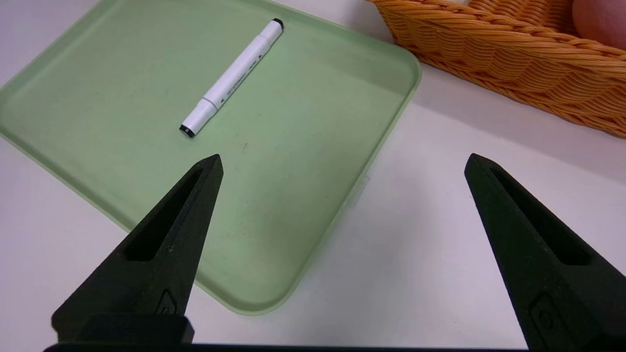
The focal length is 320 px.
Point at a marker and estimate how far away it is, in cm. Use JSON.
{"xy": [230, 81], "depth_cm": 29.8}
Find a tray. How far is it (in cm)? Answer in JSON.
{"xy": [98, 121], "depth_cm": 31.5}
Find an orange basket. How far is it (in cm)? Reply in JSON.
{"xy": [513, 63], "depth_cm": 23.3}
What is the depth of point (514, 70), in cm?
24.1
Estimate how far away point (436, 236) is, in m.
0.24
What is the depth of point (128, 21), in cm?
36.8
